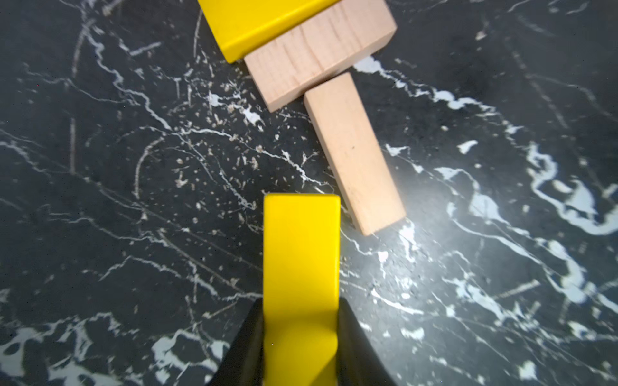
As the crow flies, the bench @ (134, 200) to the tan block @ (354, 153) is 12.1 centimeters.
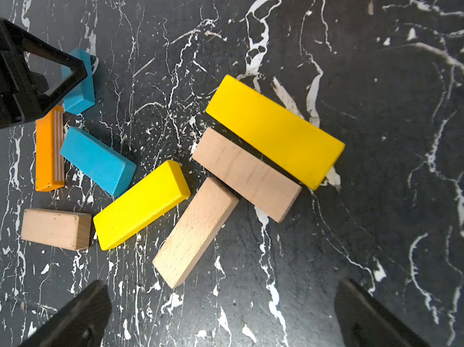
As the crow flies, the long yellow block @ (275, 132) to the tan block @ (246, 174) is 3.1 centimeters.
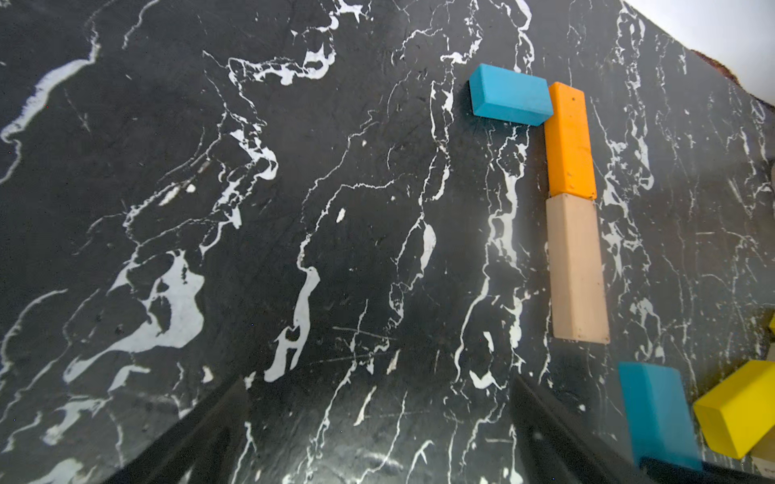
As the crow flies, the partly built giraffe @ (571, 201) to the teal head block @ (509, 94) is 8.1 centimeters.
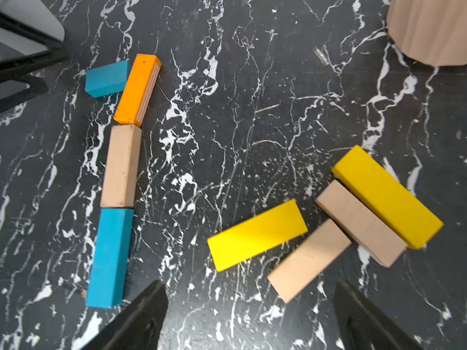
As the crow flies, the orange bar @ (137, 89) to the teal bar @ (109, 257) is 18.1 centimeters.
